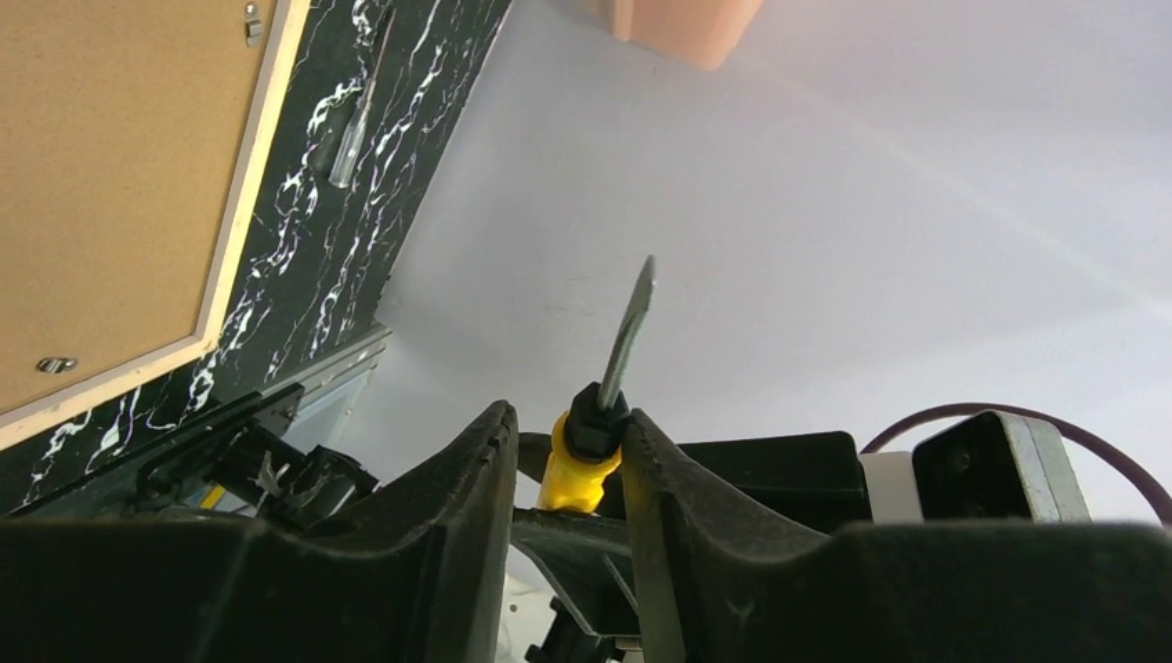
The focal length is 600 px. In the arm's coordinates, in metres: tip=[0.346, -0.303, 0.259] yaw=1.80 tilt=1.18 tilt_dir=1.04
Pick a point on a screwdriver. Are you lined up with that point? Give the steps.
Screwdriver: at (567, 486)
Where the gripper would land, going straight down: left of the picture
Gap right in the picture ≈ -0.019 m (measured parallel to the ground, though from here the point appears right of the landing spot)
Gap up in the picture ≈ -0.012 m
Picture right, in the arm's axes = (cos(yaw), sin(yaw)) = (cos(1.80), sin(1.80)) = (-0.227, 0.974)
Picture up, in the arm's axes = (-sin(yaw), cos(yaw)) = (-0.974, -0.227)
Move = gap right * picture right + gap up * picture up = -0.019 * (-0.227, 0.974) + (-0.012) * (-0.974, -0.227) = (0.016, -0.016) m
Target = tip + move = (0.346, -0.303) + (0.016, -0.016) = (0.362, -0.319) m
Distance to move = sqrt(0.016^2 + (-0.016)^2) = 0.023 m
Lined up (within 0.02 m)? 0.023 >= 0.02, so no
